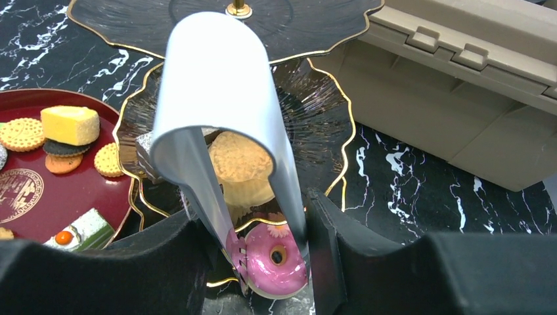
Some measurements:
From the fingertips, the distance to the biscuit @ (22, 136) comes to 37.4cm.
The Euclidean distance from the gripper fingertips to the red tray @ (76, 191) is 29.9cm.
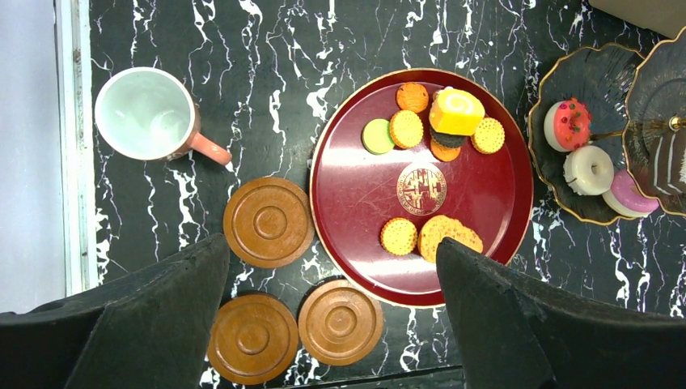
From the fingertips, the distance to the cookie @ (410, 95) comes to 34.8cm.
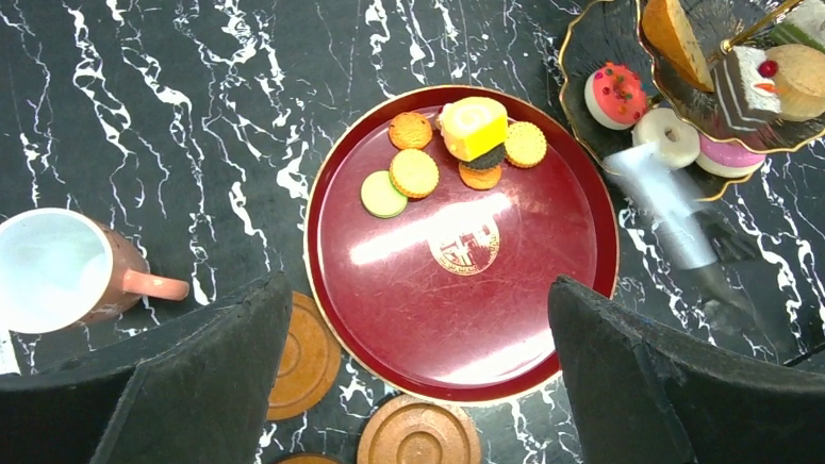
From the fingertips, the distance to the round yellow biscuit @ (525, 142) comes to 35.2cm.
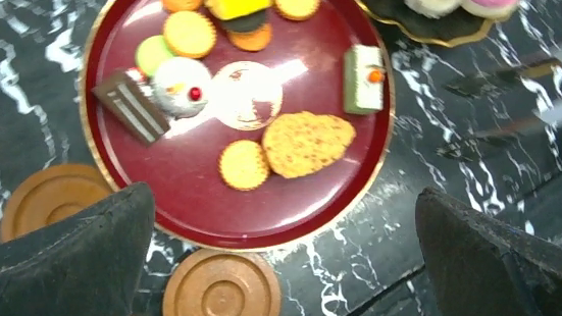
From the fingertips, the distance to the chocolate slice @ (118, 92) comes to 27.2cm.
